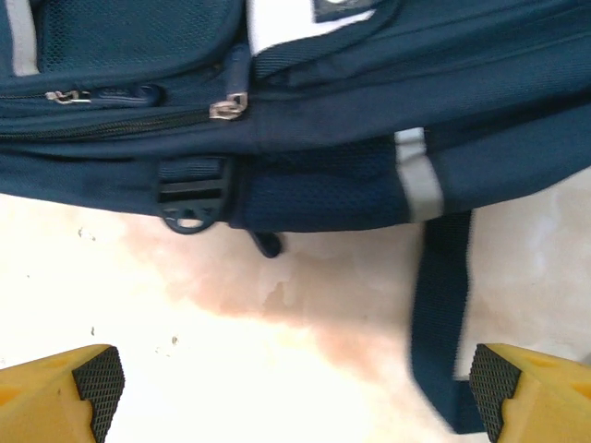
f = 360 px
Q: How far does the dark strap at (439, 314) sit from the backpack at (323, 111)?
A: Roughly 10.8 centimeters
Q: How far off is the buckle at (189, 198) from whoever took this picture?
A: Roughly 16.4 centimeters
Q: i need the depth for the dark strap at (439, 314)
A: Roughly 17.1 centimeters
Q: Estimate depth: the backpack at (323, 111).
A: Roughly 15.3 centimeters
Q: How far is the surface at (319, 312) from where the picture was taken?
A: Roughly 17.8 centimeters
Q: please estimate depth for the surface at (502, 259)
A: Roughly 17.3 centimeters
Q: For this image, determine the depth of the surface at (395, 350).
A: Roughly 17.1 centimeters
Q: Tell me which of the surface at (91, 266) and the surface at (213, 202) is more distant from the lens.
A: The surface at (91, 266)
